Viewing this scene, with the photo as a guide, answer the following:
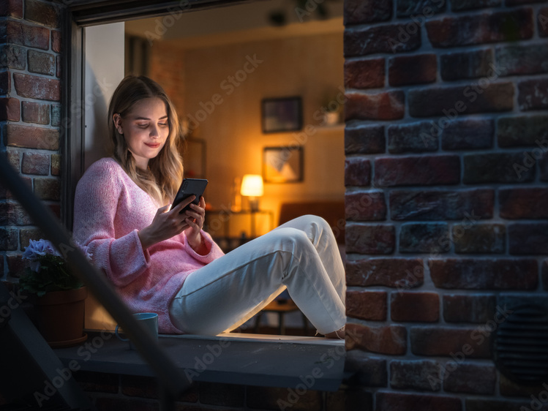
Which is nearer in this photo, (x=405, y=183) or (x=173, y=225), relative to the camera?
(x=405, y=183)

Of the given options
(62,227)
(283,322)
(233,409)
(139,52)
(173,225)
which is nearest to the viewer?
(62,227)

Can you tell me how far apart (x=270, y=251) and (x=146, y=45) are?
568cm

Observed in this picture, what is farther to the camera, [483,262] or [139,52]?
[139,52]

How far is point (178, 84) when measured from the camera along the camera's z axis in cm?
758

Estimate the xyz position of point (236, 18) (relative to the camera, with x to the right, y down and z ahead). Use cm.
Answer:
(-42, -211, 667)

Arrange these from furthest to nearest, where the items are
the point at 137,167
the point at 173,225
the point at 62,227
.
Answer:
the point at 137,167, the point at 173,225, the point at 62,227

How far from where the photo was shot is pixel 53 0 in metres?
2.08

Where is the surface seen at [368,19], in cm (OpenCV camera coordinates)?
(23, -46, 147)

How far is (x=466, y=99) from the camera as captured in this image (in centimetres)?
139

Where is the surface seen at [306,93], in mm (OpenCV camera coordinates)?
(378, -1324, 6978)

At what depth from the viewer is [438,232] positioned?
1409mm

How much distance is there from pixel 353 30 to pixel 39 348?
1.29 meters

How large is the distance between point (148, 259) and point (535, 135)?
1.26 meters

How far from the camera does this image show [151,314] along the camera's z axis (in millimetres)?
1838

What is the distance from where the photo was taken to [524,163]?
4.44ft

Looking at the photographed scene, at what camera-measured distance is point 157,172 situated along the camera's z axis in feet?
8.06

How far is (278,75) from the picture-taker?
23.4 ft

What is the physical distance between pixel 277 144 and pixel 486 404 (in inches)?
234

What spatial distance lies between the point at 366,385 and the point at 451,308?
0.28 metres

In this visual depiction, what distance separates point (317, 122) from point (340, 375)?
564 cm

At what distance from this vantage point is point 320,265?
1.84m

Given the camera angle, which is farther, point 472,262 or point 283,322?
point 283,322
